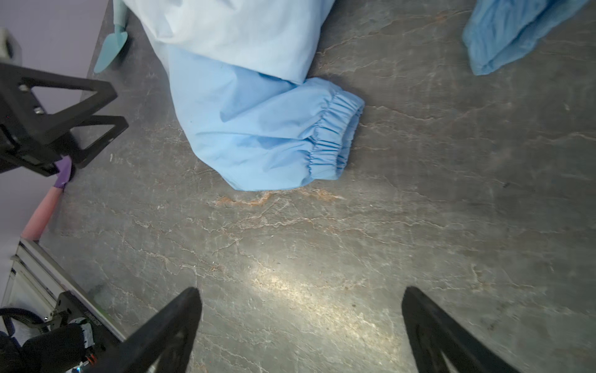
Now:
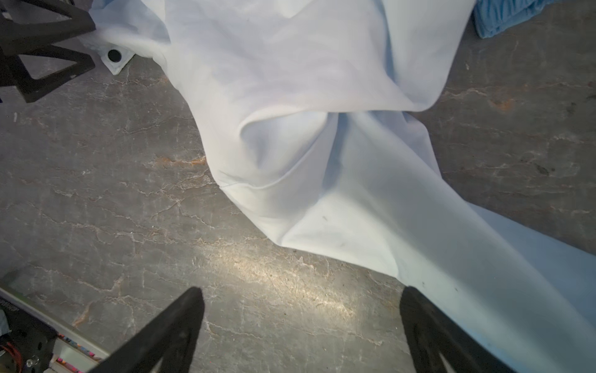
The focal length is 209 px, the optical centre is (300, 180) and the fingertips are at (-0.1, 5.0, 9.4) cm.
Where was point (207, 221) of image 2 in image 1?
[264, 263]
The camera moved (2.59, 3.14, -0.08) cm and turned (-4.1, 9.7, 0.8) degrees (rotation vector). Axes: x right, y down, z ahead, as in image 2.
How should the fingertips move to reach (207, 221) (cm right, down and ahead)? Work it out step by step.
In image 1: (264, 263)
Lens distortion: small, but non-square pixels can throw off triangulation
Depth by eye ≈ 25.5 cm
Right of the camera ≈ -11.3 cm
Down from the camera ≈ 4.7 cm
Offset = (right, down, depth) - fingertips = (-11.3, 4.7, 25.5) - (-0.1, 5.0, 9.4) = (-11.2, -0.3, 16.1) cm
Between the fingers? no
